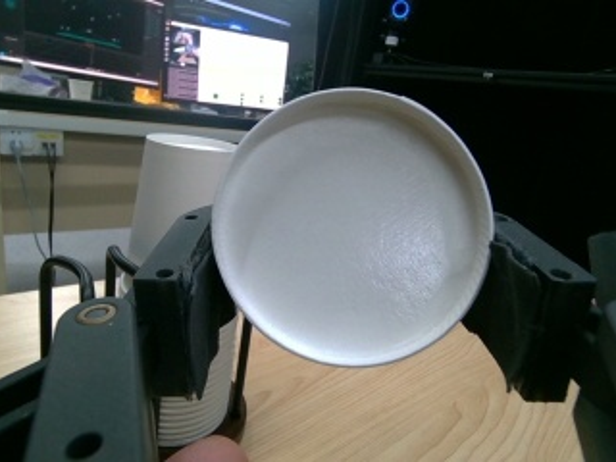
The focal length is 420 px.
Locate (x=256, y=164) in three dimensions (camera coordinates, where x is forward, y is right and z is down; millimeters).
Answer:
(90, -11, -14)

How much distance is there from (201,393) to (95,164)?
1.550m

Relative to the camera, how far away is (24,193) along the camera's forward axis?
1303mm

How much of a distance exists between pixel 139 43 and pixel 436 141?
1.969m

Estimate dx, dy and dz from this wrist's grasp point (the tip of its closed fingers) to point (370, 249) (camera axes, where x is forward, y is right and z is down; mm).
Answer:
(-24, 6, -4)

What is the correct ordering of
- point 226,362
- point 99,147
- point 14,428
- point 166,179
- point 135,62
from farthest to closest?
point 135,62
point 99,147
point 226,362
point 166,179
point 14,428

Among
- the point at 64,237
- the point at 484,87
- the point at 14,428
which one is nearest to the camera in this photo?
the point at 14,428

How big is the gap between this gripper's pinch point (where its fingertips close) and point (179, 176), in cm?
13.3

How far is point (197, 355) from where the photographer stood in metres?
0.078

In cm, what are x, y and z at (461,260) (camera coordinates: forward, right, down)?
(8.8, 3.2, 0.6)

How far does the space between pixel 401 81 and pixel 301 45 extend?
1.055m

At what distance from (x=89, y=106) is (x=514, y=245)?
1133mm

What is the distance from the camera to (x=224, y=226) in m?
0.088

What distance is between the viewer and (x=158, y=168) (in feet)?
0.718

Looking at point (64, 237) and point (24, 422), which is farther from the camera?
point (64, 237)

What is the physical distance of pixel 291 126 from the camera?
9.1 centimetres

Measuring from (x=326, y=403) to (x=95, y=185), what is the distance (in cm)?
138.1

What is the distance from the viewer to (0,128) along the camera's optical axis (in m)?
1.210

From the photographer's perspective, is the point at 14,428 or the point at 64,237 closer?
the point at 14,428

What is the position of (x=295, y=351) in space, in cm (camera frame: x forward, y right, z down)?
(8.1, -0.2, 2.3)

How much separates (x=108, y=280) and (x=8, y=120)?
4.194 feet

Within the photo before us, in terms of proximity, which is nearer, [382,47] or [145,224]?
[145,224]

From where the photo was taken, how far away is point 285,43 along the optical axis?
2.200 metres

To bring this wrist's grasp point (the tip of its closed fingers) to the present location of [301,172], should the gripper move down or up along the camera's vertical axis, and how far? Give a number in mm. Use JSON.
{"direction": "up", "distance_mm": 20}

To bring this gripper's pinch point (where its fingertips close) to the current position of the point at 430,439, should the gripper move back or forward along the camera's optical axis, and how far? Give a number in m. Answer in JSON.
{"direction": "forward", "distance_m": 0.206}

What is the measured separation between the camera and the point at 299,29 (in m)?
2.231

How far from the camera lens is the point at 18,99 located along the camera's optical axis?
90.3 cm
